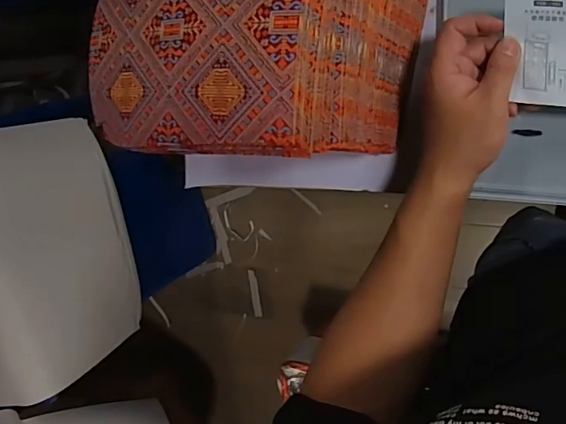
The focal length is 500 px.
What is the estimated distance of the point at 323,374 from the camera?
0.381 m

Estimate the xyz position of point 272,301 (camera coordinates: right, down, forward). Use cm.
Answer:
(-4.3, 31.0, 174.9)

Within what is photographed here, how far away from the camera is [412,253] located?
38.1cm

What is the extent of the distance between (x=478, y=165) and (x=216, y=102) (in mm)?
208

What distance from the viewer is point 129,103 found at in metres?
0.388

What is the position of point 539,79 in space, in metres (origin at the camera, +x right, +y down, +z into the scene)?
(0.196, -0.111, 0.350)

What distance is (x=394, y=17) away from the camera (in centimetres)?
40.2

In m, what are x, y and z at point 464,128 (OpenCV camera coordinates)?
(0.136, -0.066, 0.362)

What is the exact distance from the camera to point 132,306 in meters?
1.295

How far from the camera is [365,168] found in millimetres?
505

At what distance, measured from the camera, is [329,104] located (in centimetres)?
34.8

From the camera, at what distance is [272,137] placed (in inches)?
12.82

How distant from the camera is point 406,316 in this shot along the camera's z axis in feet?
1.224
